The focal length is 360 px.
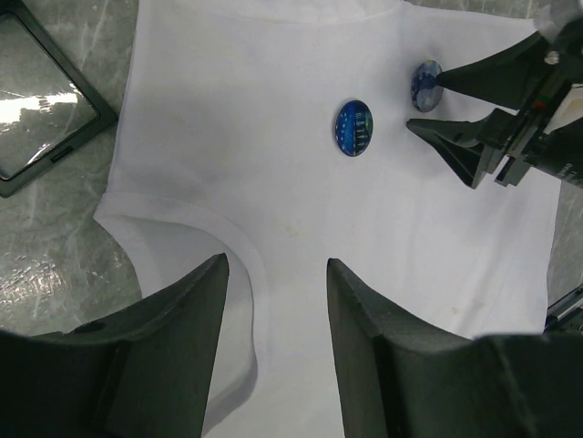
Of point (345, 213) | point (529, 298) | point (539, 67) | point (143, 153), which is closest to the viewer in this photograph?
point (143, 153)

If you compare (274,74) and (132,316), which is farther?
(274,74)

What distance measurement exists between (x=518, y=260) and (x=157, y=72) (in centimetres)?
49.7

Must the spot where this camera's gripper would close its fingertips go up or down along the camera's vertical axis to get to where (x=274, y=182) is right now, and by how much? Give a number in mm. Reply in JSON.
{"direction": "up", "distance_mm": 46}

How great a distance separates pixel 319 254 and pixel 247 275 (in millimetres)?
66

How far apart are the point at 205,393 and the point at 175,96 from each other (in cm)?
17.0

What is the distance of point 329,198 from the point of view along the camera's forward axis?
291 mm

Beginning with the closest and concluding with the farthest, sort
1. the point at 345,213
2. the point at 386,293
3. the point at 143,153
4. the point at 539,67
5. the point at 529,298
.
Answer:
1. the point at 143,153
2. the point at 539,67
3. the point at 345,213
4. the point at 386,293
5. the point at 529,298

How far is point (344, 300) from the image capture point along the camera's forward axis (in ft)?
0.320

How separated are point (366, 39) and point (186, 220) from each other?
0.195 m

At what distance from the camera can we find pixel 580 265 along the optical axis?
1.978ft

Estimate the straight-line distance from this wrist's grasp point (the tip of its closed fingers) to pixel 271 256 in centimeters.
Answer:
12.6

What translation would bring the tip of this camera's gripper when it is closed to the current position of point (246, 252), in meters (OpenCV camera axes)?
(-0.026, 0.005, 0.113)

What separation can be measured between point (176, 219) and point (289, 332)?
13.9 cm

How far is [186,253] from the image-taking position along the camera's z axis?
0.240 m

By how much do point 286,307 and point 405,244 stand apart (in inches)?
5.52

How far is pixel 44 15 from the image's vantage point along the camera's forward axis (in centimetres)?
17.6

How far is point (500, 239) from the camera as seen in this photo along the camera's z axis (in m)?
0.444

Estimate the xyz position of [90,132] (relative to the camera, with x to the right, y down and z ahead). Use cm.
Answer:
(-10.9, -4.8, 19.3)

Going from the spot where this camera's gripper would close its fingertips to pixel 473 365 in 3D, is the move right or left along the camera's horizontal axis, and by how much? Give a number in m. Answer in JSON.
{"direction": "right", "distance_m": 0.025}

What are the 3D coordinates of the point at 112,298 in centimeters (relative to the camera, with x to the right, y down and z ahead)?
(-11.2, 4.9, 22.3)

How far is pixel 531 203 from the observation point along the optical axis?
1.528ft

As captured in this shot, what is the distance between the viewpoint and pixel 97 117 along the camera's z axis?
193 mm

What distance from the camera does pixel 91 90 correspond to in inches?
7.50

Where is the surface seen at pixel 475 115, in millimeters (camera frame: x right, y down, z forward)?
(191, -109, 365)

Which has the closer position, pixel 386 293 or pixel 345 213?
pixel 345 213
